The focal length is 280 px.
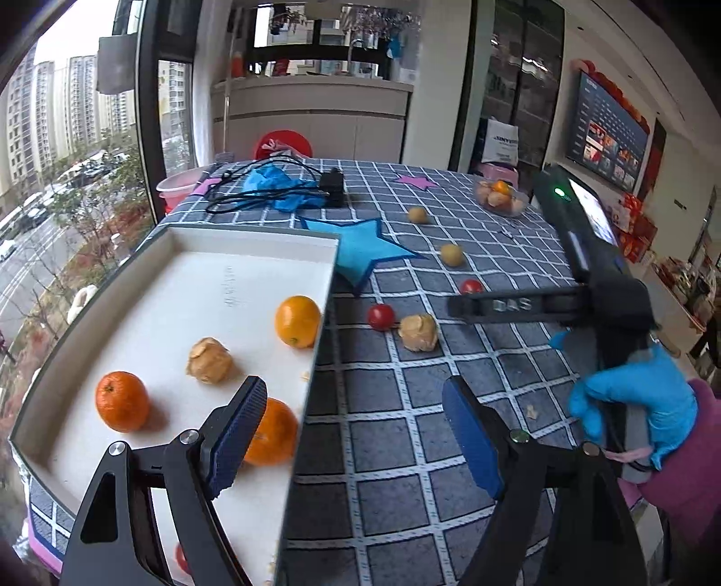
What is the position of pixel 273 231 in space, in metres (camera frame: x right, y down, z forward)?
(-0.081, -0.076, 0.264)

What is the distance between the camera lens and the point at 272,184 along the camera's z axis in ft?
1.257

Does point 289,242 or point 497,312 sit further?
point 289,242

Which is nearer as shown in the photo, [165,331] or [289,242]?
[165,331]

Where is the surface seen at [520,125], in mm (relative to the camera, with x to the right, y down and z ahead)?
(1318, -1439, 1537)

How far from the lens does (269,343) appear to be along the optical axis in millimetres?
196

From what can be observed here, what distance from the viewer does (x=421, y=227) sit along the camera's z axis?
372 millimetres

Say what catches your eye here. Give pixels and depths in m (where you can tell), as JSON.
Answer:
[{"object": "small red tomato", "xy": [181, 559]}, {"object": "white tray", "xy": [253, 238], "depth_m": 0.268}, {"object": "husked fruit", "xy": [209, 360], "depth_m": 0.152}]

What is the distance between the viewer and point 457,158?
1.444m

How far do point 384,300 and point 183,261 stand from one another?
220 millimetres

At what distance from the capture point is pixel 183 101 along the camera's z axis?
43.78 inches

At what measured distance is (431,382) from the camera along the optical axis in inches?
7.33

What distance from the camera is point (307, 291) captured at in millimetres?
243

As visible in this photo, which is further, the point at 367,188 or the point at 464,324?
the point at 367,188

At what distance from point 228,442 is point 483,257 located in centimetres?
34.9

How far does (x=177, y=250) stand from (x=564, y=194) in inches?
14.38

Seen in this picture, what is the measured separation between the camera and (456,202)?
1.559 feet

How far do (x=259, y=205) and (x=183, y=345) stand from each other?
0.276 m
